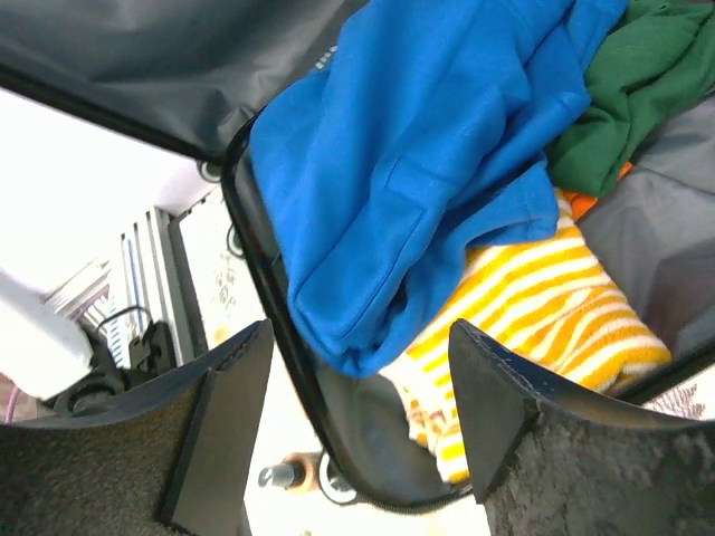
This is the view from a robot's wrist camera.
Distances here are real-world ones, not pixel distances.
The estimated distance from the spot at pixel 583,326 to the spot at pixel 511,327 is 47 mm.
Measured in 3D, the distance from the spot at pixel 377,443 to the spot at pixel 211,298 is 332 mm.
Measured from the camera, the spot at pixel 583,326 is 278 mm away.
